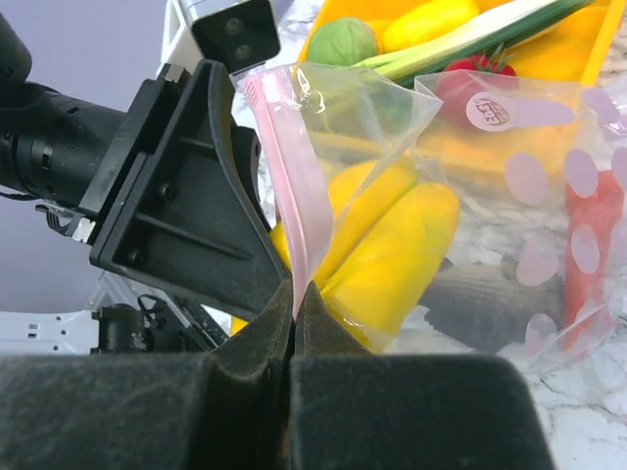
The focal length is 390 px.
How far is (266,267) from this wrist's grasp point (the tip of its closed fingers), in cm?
1.8

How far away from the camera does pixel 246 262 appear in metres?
0.159

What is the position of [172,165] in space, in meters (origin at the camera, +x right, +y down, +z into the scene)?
(-0.061, -0.030, 0.164)

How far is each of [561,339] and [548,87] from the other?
22.3 cm

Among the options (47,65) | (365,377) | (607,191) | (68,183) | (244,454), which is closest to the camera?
(365,377)

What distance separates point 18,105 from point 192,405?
8.20 inches

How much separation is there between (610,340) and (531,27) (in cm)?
30.9

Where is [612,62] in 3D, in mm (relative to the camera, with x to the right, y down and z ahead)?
(305, -180, 390)

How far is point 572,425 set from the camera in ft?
1.048

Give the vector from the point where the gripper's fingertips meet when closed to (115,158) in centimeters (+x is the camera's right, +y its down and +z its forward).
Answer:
(-7.8, -5.3, 1.1)

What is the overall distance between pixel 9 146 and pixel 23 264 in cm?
60.8

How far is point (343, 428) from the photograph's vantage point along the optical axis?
0.030 meters

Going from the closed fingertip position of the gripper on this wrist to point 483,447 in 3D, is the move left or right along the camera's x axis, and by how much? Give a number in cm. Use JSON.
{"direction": "right", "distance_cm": 1.9}

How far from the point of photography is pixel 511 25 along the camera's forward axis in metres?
0.398

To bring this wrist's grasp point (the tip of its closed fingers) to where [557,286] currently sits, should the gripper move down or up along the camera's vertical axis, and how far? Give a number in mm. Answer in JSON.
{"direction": "down", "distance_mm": 22}

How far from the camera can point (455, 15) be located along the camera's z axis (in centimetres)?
45.1

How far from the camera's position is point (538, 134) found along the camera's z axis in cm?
33.3

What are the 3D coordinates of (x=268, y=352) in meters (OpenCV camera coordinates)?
(-0.010, 0.024, 0.081)

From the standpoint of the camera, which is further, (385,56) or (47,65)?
(47,65)

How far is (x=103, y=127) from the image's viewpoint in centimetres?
18.0

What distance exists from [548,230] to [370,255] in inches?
9.24

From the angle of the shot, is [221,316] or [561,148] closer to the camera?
[561,148]

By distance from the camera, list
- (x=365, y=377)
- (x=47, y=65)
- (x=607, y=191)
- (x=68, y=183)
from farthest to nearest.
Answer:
(x=47, y=65), (x=607, y=191), (x=68, y=183), (x=365, y=377)

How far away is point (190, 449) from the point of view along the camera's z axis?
0.112 ft

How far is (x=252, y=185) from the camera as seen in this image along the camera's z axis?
209 millimetres

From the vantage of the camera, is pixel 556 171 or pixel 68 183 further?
pixel 556 171

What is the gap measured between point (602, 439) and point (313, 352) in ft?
1.159
